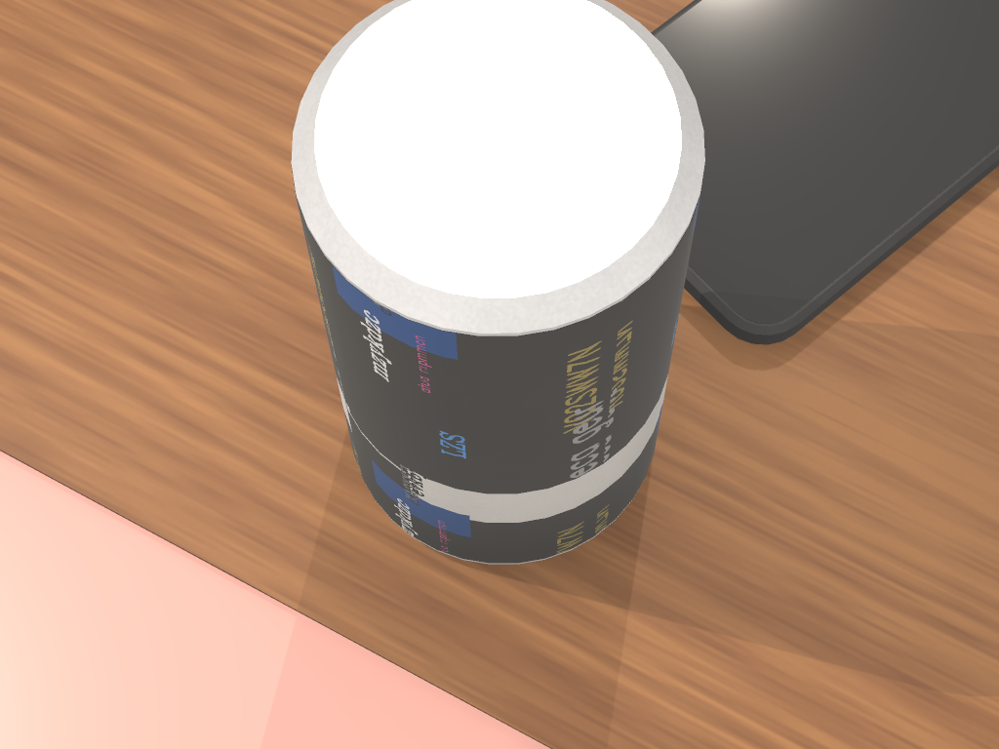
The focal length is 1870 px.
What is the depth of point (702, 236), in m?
0.41
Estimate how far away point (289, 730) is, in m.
0.38
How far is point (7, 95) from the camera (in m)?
0.44
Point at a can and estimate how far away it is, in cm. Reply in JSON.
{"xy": [499, 260], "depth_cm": 28.5}
